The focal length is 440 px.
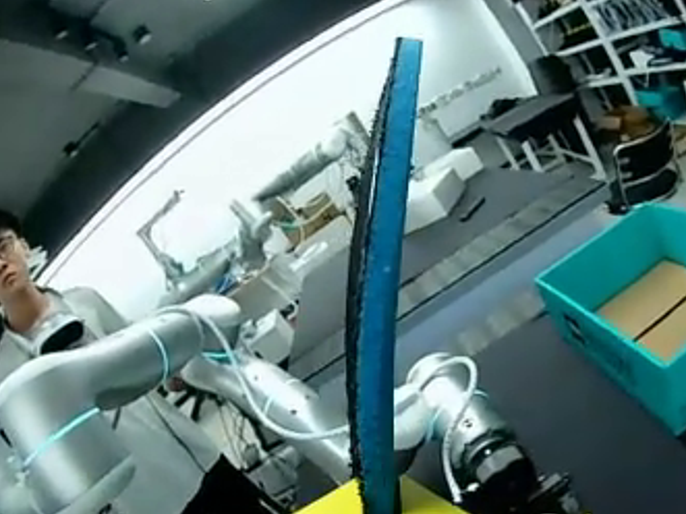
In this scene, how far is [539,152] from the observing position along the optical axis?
4.118 meters

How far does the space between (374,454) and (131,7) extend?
3.963 meters

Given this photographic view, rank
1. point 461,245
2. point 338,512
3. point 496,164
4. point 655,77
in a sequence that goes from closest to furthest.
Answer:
point 338,512 < point 461,245 < point 655,77 < point 496,164

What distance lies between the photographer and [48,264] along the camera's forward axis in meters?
4.605

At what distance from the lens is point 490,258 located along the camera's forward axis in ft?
4.308

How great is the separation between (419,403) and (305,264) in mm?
3656

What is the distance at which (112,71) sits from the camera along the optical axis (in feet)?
9.629

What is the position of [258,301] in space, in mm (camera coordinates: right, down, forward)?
(-862, 436, 4343)

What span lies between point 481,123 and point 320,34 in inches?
76.79

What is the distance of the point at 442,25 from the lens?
421.9 cm

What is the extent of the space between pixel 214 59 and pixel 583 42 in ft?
12.746

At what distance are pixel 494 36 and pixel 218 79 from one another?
119.40 inches

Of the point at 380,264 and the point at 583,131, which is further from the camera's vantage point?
the point at 583,131

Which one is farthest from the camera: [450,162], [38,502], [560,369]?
[450,162]

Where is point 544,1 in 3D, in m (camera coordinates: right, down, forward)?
(2.142, -3.011, 3.955)

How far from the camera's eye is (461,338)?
100.1 cm

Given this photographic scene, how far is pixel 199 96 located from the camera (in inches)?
174.79

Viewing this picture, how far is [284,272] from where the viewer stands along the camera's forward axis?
14.595 ft

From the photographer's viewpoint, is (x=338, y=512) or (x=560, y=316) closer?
(x=338, y=512)

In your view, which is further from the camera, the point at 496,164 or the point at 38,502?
the point at 496,164

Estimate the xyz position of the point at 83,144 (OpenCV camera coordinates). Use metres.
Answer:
(-3.089, -1.439, 4.432)

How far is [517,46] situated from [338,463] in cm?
485.1

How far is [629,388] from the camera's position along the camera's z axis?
1.717ft
